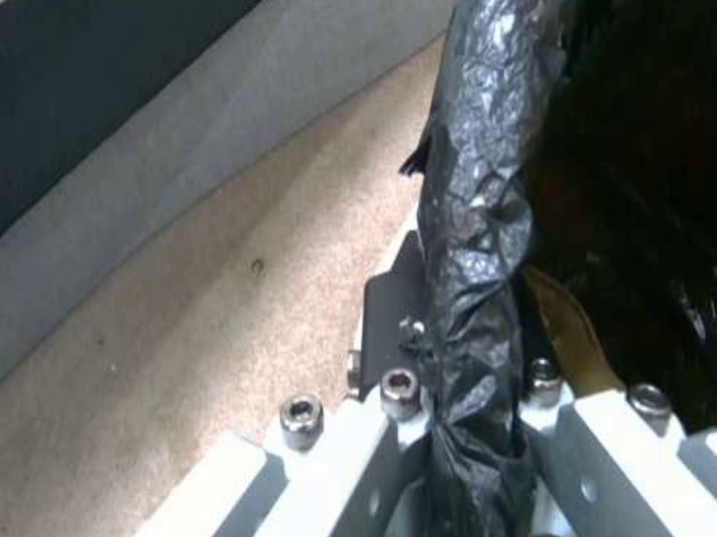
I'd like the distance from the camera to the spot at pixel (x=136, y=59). approx. 42.9 cm
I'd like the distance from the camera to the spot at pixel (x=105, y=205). approx. 58.0 cm
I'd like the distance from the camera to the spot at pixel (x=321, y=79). approx. 65.0 cm
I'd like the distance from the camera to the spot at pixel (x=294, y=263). approx. 56.6 cm
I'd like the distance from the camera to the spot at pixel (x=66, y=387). approx. 56.0 cm
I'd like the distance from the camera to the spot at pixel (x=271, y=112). approx. 63.9 cm
